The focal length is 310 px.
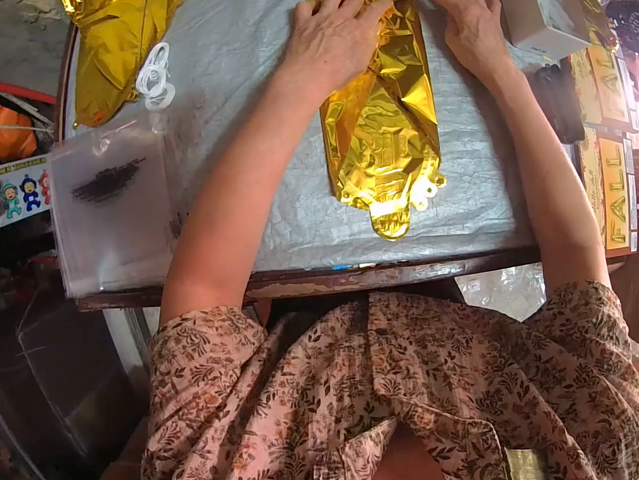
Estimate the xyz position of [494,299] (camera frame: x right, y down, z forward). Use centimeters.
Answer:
(73.1, 24.9, 111.1)

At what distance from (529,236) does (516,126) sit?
14.5cm

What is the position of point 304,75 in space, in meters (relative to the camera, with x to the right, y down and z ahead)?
(-0.016, -0.150, 0.250)

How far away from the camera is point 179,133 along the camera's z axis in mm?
315

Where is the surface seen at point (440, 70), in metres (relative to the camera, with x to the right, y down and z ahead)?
(0.140, -0.204, 0.301)

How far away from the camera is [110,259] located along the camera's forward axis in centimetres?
32.6

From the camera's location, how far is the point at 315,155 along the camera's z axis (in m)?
0.318

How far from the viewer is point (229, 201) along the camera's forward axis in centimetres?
25.1

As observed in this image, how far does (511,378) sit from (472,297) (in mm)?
1029

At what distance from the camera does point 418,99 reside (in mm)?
301

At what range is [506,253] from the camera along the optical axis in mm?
321

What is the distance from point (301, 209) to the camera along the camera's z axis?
327mm

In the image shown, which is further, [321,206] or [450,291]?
[450,291]

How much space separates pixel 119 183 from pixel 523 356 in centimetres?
49.6

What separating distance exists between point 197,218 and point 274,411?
0.175 meters

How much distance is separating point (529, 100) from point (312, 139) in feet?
0.810

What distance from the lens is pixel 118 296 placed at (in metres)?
0.337

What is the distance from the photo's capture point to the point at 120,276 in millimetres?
329

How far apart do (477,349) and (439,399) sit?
0.230ft
